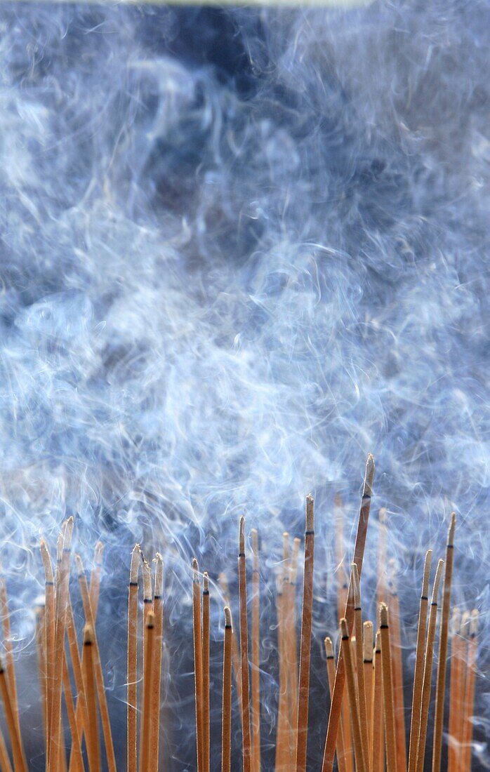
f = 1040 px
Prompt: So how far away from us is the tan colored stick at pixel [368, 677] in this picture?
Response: Depth: 40.1 cm.

